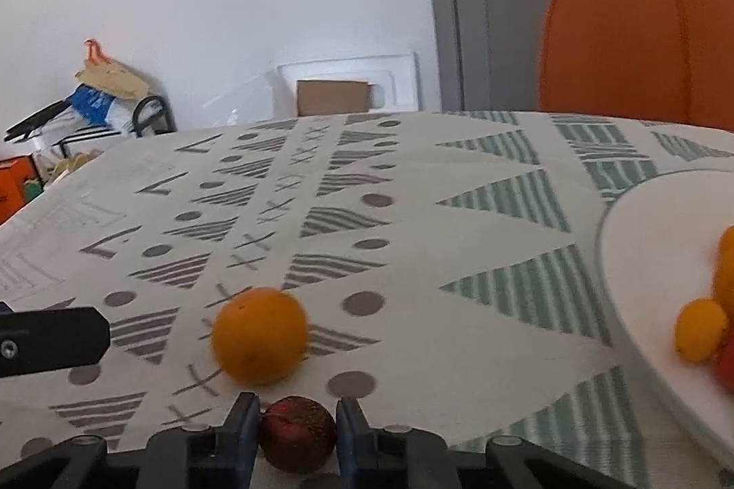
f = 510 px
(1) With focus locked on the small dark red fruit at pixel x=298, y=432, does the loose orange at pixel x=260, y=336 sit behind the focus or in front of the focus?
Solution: Behind the focus.
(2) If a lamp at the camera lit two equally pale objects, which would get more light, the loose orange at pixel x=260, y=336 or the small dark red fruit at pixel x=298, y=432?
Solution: The small dark red fruit.
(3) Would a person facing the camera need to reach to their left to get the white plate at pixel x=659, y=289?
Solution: Yes.
